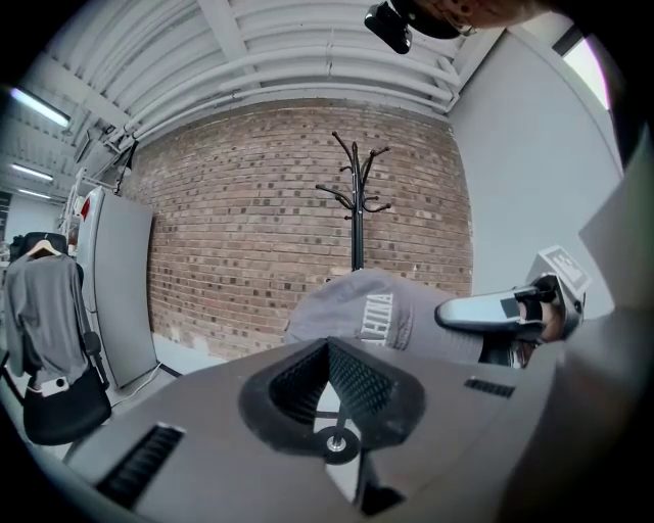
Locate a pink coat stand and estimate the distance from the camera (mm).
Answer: I can't answer that: there isn't a pink coat stand in the photo.
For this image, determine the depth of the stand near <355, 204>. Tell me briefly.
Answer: Depth: 664 millimetres.
